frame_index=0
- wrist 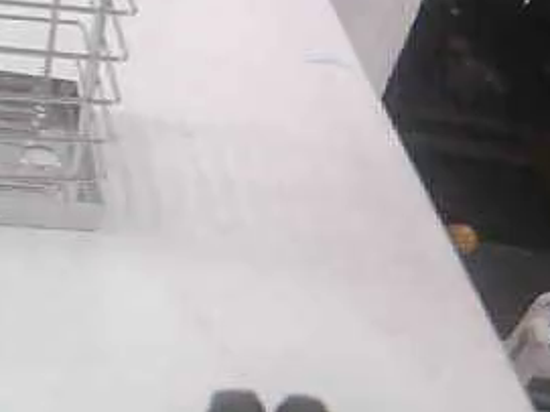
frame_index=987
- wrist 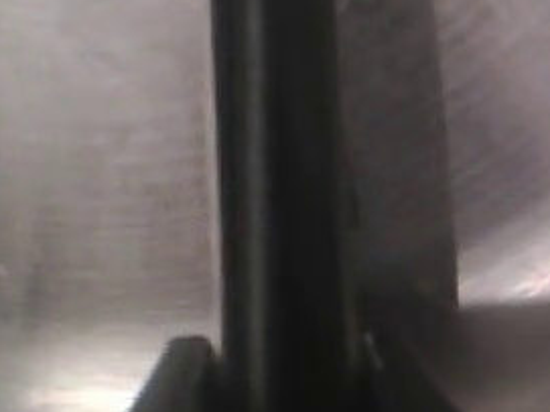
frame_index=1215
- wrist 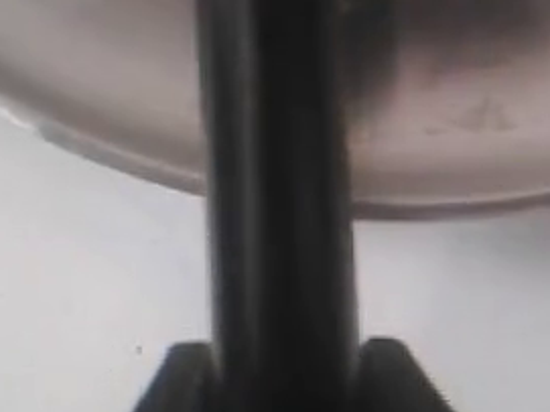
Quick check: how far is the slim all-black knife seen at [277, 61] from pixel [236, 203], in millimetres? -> Approximately 15 mm
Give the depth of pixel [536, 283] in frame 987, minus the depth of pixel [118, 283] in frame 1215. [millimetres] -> -63 mm
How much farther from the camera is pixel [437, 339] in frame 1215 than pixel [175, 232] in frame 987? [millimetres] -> 56 mm
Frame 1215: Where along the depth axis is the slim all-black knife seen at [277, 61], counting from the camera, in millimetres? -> Approximately 103 mm
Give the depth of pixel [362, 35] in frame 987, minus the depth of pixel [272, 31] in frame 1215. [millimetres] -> 27 mm
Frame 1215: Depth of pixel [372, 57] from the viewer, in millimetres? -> Approximately 163 mm
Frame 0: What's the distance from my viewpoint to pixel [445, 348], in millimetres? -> Approximately 445 mm
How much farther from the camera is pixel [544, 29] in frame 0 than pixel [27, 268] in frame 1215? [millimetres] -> 1975 mm
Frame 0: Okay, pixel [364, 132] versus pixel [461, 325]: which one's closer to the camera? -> Pixel [461, 325]
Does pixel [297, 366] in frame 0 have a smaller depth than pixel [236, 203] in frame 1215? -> No
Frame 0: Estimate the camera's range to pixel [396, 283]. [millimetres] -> Approximately 476 mm
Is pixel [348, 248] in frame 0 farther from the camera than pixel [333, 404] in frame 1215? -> Yes
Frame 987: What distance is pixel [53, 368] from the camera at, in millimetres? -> Approximately 138 mm
